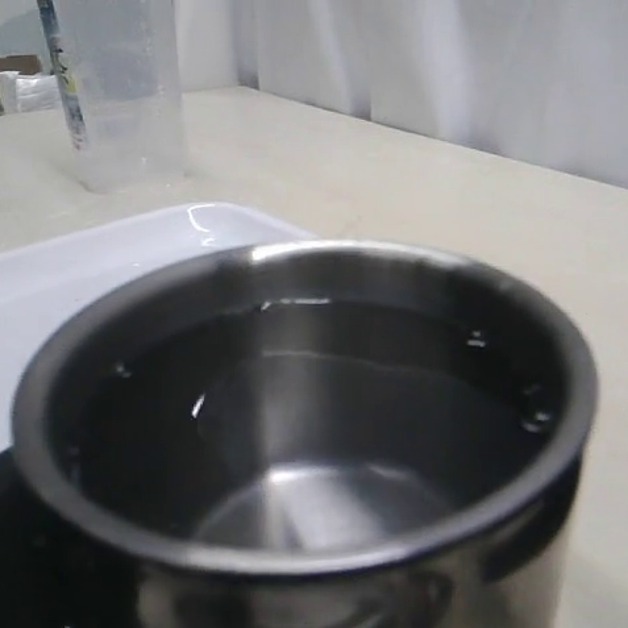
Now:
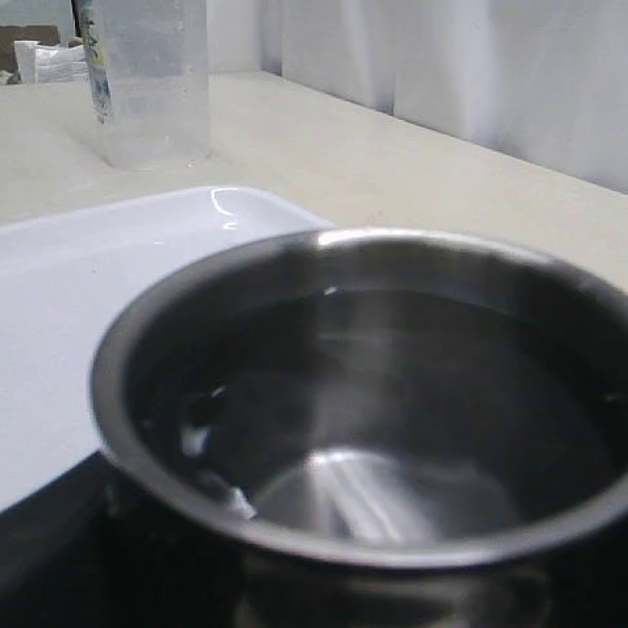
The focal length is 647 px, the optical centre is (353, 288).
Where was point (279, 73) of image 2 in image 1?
[256, 86]
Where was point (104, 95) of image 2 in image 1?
[78, 121]
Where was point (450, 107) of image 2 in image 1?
[425, 108]
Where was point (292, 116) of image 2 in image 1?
[270, 128]
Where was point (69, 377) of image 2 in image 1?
hidden
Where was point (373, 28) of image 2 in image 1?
[344, 36]
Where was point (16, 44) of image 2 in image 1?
out of view
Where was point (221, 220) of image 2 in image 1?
[199, 237]
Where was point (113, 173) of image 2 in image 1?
[92, 197]
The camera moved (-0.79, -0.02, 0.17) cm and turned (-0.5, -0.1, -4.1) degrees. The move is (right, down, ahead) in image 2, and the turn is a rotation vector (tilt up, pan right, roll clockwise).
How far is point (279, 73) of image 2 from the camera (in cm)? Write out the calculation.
Same point in image 1: (256, 86)
Lens distortion: small
With the camera's turn undone = (256, 86) rotated by (0.5, 0.1, 4.1) degrees = (272, 73)
Shift in x = 272 − 279 = -7 px, too small to triangulate
Depth by eye ≈ 71.9 cm
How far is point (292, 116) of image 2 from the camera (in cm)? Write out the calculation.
Same point in image 1: (270, 128)
Lens distortion: small
With the camera's turn undone = (270, 128) rotated by (0.5, 0.1, 4.1) degrees = (283, 117)
Shift in x = 283 − 292 = -9 px, too small to triangulate
Depth by eye ≈ 55.0 cm
